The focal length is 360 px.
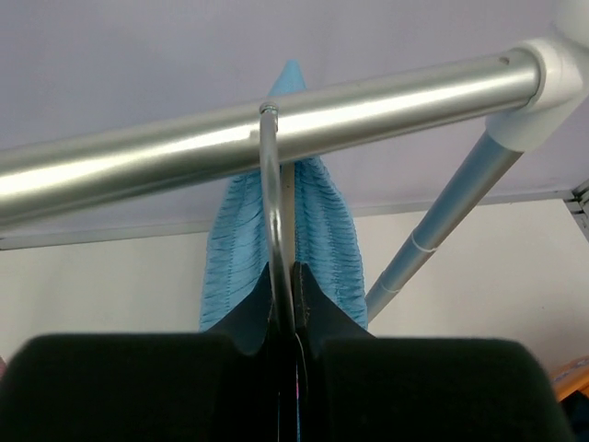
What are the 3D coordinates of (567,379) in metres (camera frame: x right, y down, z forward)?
(0.315, 0.181, 0.413)

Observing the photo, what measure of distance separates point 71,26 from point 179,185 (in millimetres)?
326

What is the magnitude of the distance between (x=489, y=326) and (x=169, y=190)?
62.9 centimetres

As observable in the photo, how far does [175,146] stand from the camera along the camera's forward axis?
0.092m

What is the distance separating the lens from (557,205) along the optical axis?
2.380 ft

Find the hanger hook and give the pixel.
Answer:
(268, 184)

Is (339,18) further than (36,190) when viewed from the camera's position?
Yes

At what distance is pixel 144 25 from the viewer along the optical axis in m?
0.328

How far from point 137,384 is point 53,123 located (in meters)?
0.476

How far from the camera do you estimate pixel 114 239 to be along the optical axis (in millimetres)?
607

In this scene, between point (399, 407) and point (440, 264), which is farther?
point (440, 264)

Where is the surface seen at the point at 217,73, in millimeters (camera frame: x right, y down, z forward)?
(-84, -163, 385)

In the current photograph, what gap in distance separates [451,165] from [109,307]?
1.982 ft

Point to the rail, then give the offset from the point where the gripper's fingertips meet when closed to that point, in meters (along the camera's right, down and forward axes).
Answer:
[185,148], offset (-0.027, -0.039, -0.057)

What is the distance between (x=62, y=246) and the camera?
1.944 feet

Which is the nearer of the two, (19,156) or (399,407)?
(399,407)

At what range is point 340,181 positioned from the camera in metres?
0.607

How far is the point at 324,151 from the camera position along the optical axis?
108 mm

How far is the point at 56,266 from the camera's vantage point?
57.4cm
